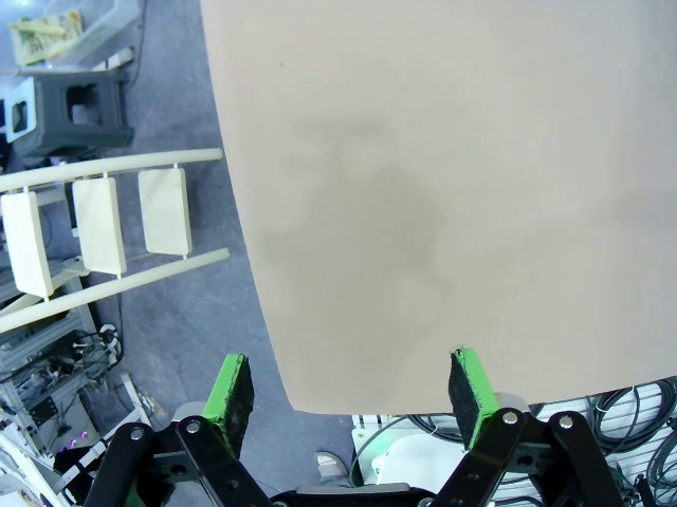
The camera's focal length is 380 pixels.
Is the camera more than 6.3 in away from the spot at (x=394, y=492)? No
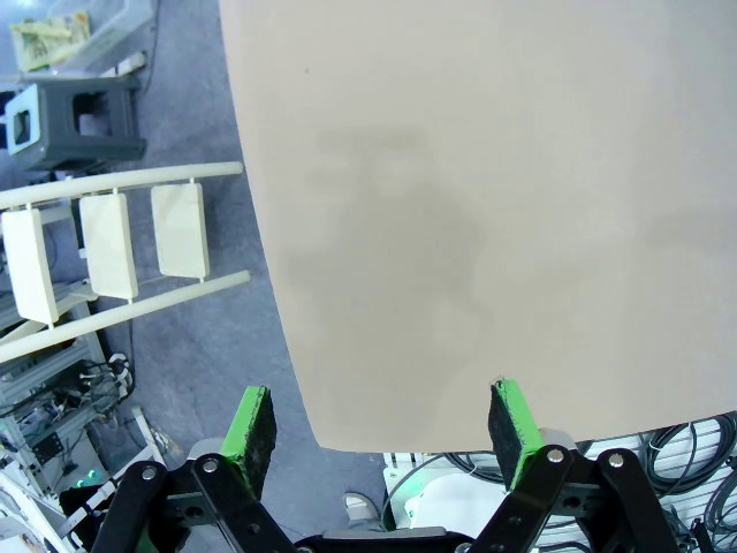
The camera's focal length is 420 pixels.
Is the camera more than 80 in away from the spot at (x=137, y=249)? No
